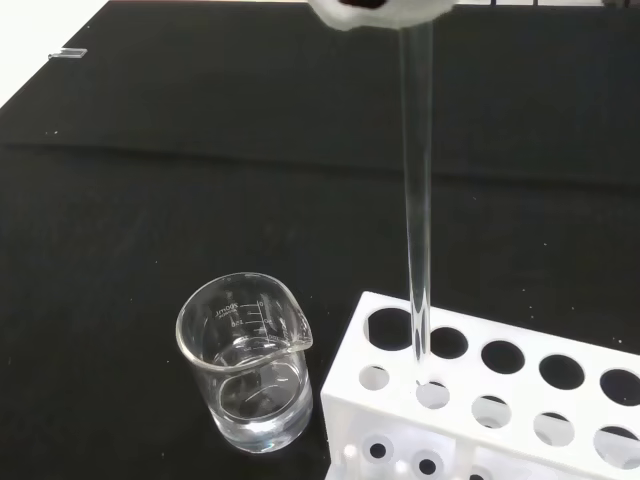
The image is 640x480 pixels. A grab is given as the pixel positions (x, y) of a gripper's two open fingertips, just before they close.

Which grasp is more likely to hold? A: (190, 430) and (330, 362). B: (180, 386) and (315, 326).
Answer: B

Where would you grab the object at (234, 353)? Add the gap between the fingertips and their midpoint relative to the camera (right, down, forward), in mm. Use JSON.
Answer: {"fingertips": [[170, 374], [321, 324]], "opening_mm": 90, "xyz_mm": [-43, 63, 353]}

